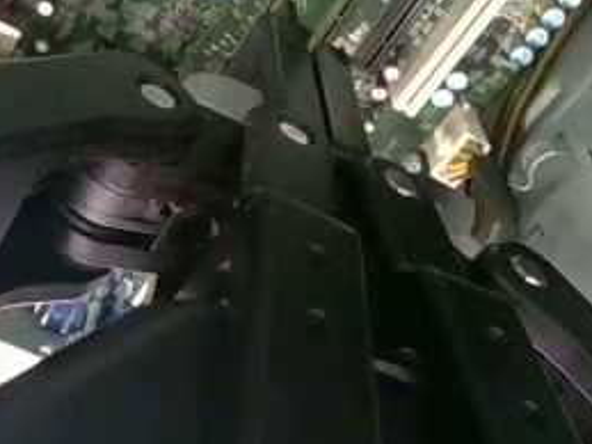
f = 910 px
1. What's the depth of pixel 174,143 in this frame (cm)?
11.4 cm
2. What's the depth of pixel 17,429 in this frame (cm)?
6.9 cm
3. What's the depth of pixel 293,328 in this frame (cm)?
8.5 cm
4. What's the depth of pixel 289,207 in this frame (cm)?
10.3 cm
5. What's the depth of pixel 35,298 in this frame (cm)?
10.7 cm
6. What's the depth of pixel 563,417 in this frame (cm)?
9.3 cm
